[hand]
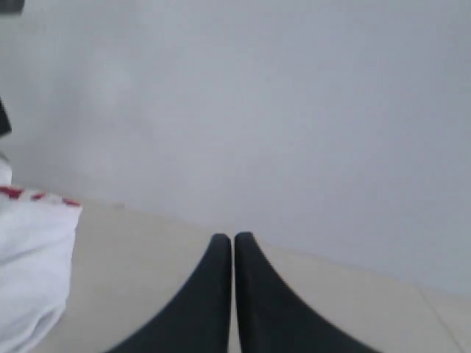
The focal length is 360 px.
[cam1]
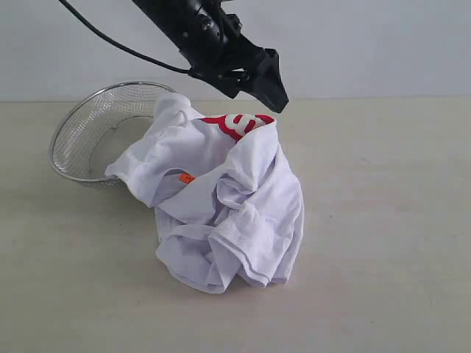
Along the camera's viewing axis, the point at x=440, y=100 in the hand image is 0.509 metres out.
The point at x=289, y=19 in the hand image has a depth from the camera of 0.498 metres.
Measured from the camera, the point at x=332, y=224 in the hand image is 0.599 metres away.
